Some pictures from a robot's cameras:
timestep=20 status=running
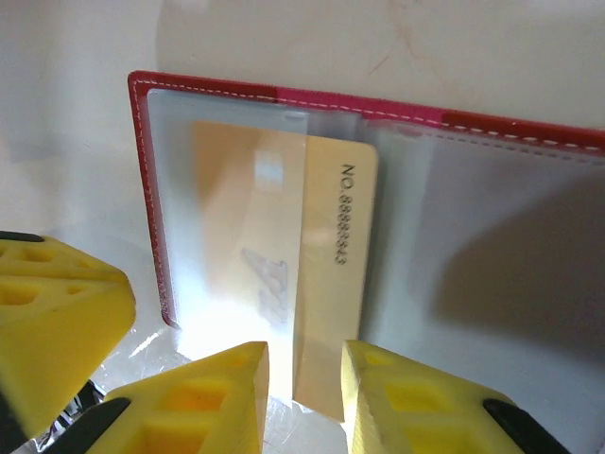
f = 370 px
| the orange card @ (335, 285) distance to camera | 3.8 inches |
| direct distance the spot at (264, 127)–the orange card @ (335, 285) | 1.7 inches |
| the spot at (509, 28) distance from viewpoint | 2.5 inches |
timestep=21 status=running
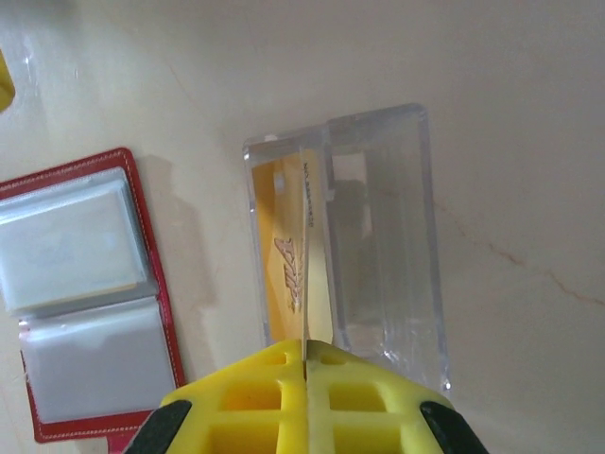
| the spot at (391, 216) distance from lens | 7.0 inches |
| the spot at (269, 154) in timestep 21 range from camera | 7.3 inches |
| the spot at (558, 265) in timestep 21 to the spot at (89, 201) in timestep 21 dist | 9.2 inches |
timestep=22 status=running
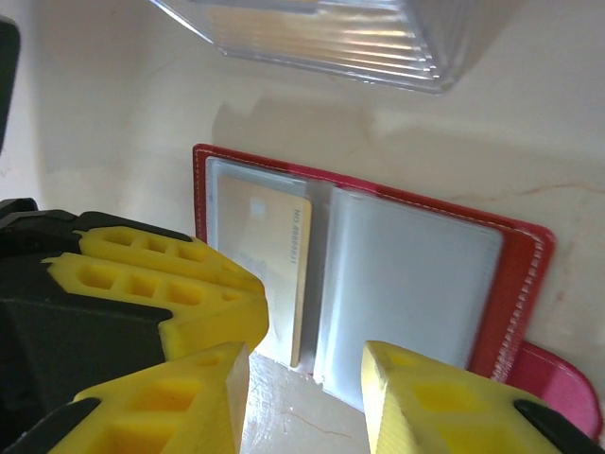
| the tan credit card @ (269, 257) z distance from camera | 6.6 inches |
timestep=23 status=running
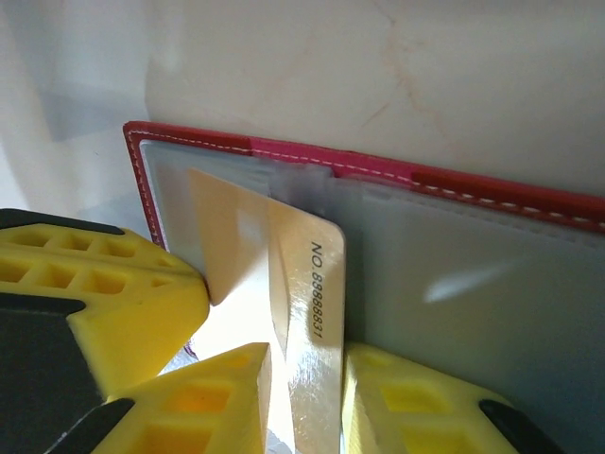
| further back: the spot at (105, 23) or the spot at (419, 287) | the spot at (105, 23) |
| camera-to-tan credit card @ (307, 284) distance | 3.3 inches |
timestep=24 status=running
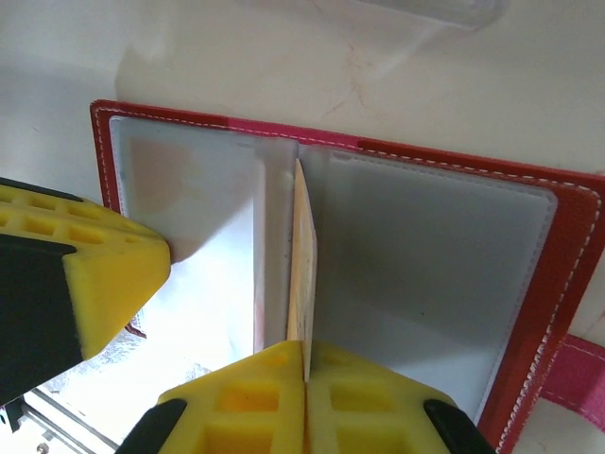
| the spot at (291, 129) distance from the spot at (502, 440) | 4.3 inches |
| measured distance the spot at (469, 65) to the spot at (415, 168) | 1.0 inches |
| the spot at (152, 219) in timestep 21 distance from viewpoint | 8.0 inches |
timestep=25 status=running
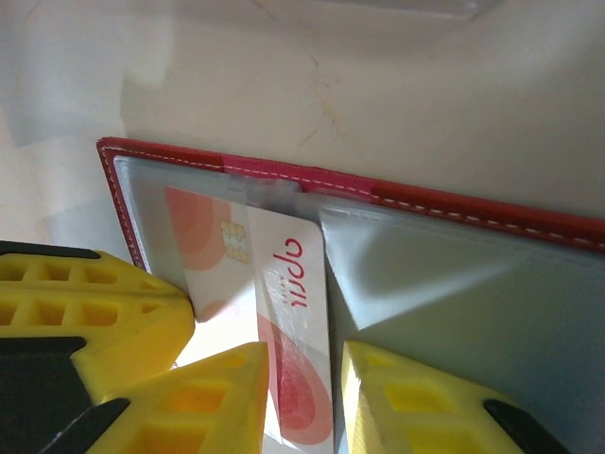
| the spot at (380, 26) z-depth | 2.4 inches |
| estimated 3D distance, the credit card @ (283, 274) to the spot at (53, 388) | 2.5 inches |
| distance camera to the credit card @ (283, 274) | 3.7 inches |
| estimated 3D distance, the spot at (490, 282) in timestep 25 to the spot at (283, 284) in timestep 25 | 1.9 inches |
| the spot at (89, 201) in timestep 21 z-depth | 7.9 inches |
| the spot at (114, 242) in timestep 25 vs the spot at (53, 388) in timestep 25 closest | the spot at (53, 388) in timestep 25 |
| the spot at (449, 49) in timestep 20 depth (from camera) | 2.8 inches |
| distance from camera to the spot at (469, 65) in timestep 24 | 3.2 inches |
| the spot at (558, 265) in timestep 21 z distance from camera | 6.5 inches |
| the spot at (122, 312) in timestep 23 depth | 3.7 inches |
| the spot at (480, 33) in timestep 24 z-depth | 3.1 inches |
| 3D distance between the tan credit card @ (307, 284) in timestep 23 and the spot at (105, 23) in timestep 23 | 4.1 inches |
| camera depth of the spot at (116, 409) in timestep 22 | 2.4 inches |
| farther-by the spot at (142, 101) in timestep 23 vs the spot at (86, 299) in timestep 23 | 1.0 inches |
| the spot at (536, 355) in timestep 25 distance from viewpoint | 2.6 inches |
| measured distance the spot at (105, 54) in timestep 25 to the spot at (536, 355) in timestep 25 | 5.3 inches |
